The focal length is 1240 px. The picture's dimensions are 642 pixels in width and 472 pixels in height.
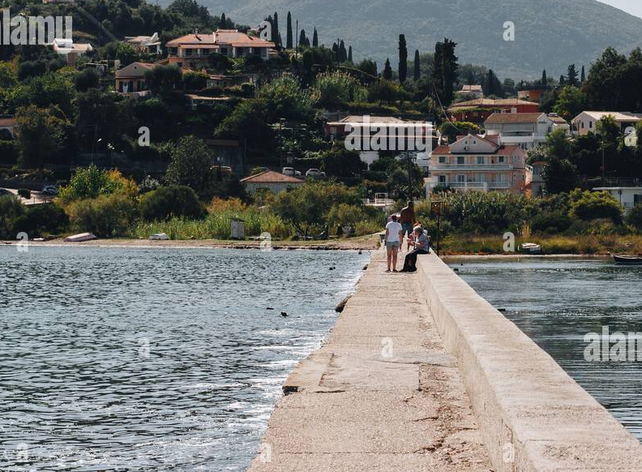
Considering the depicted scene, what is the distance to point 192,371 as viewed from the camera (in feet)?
90.0

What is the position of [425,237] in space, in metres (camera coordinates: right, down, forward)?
(4.13, 0.05, 48.72)

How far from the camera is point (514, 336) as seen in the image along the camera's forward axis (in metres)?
17.0

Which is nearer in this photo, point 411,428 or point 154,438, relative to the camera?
point 411,428

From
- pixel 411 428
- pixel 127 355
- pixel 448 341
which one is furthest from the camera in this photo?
pixel 127 355

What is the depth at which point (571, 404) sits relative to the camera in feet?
36.7

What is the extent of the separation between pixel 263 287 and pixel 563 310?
18.8 m

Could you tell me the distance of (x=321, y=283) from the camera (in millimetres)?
63410

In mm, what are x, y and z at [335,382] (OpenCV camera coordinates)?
(188, 1901, 16267)

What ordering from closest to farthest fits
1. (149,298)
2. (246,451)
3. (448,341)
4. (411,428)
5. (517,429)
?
(517,429) < (411,428) < (246,451) < (448,341) < (149,298)

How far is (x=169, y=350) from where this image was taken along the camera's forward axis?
1279 inches

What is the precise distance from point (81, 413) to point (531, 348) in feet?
29.4

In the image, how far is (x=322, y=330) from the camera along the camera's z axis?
119 feet

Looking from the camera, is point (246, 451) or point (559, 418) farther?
point (246, 451)

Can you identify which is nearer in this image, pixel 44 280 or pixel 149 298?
pixel 149 298

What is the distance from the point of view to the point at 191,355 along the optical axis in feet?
101

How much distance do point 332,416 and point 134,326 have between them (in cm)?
2754

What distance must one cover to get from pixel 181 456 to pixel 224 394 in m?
6.23

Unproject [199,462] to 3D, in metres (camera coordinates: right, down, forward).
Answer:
(-1.57, 2.92, 16.32)

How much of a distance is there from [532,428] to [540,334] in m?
27.5

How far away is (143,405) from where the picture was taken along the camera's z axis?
72.7ft

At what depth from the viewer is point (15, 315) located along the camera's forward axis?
4682 cm

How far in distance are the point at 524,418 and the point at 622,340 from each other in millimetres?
25638
